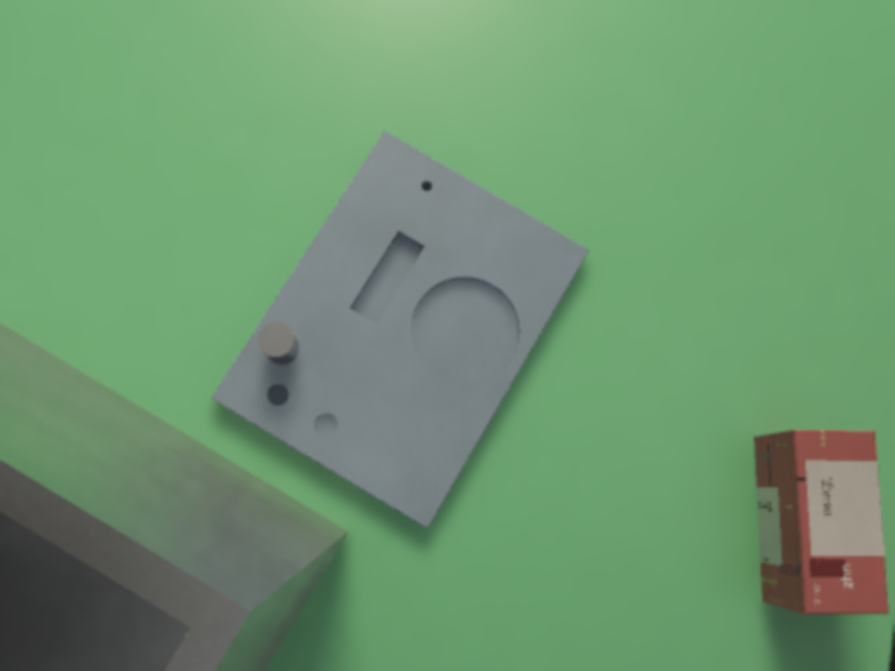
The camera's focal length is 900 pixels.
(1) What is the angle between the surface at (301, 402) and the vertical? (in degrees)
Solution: Around 90 degrees.
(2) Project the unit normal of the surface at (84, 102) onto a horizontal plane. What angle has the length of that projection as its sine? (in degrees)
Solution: Around 0 degrees.
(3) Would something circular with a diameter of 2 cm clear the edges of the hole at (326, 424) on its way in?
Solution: No.
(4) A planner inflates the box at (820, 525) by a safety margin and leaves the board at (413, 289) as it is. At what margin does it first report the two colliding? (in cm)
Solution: Around 12 cm.
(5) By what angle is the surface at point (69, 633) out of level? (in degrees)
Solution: Around 0 degrees.
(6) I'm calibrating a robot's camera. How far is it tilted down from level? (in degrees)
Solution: Around 79 degrees.
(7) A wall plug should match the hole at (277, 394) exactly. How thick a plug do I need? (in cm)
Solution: Around 1 cm.
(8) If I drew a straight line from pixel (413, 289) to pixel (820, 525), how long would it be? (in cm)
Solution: Around 21 cm.
